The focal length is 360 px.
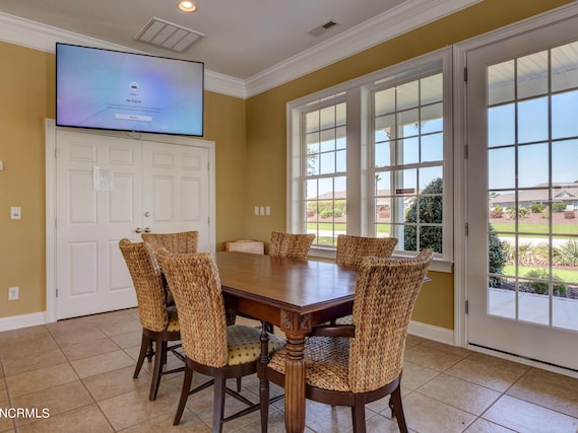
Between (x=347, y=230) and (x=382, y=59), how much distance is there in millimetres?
1739

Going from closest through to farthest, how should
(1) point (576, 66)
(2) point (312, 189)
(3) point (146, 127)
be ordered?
(1) point (576, 66) < (3) point (146, 127) < (2) point (312, 189)

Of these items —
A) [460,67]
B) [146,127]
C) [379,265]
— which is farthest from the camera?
[146,127]

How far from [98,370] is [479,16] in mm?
3931

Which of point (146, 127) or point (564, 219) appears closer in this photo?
point (564, 219)

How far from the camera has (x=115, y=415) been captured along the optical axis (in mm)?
2012

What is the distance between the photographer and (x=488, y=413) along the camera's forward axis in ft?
6.73

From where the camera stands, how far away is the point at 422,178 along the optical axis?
3.35m

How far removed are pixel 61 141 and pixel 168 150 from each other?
3.76 ft

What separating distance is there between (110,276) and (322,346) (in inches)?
125

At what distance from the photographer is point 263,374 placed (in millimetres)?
1717

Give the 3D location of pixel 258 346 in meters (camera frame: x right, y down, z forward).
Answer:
(-0.15, 0.66, 1.83)

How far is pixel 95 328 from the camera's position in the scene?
11.6 feet

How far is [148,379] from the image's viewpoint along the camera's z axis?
245 cm

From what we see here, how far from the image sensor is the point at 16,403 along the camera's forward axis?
7.02ft

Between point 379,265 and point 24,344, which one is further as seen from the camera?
point 24,344

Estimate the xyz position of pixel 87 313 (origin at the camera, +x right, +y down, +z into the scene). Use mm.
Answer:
(-2183, 1058, 3912)

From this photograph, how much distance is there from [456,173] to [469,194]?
20 cm

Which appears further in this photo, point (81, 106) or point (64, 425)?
point (81, 106)

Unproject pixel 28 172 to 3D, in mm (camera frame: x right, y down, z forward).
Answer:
(-2580, -433, 3567)

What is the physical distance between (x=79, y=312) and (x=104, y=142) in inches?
73.6

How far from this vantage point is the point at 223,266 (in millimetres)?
2466

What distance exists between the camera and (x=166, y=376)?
98.8 inches
